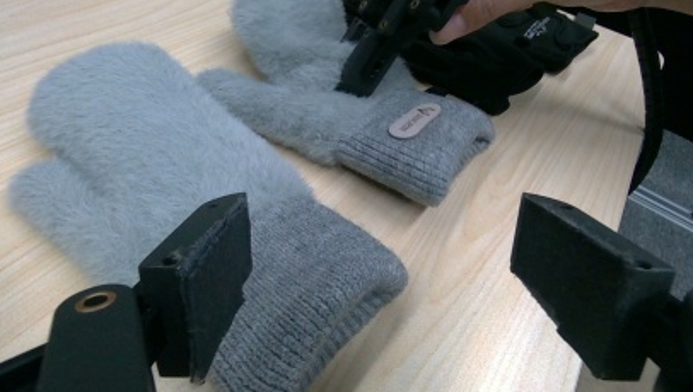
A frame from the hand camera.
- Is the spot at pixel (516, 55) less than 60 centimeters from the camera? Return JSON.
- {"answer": true}
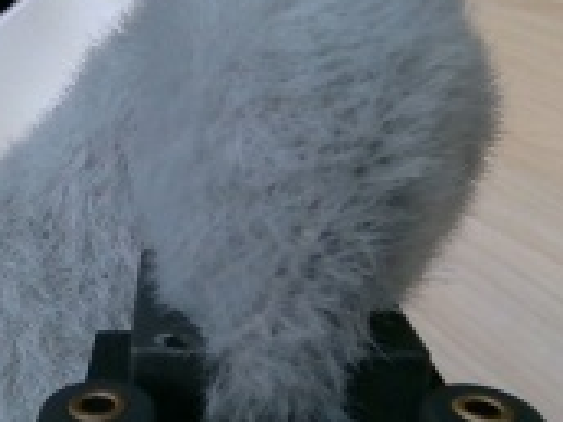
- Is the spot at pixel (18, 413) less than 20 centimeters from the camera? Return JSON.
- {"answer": true}
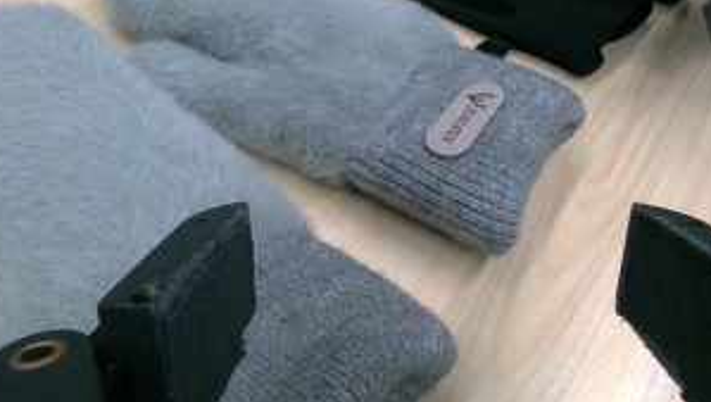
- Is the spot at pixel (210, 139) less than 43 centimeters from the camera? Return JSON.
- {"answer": true}
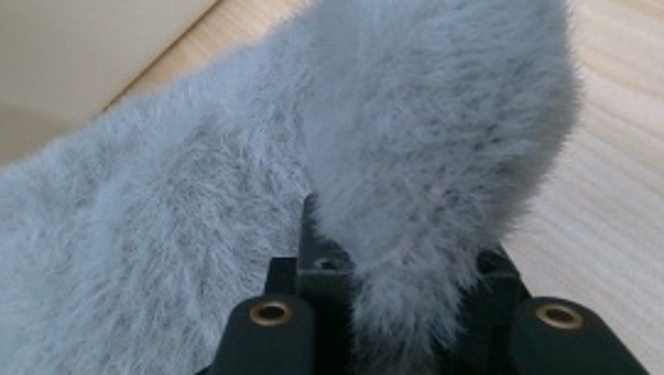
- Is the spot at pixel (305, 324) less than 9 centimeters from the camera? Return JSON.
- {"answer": true}
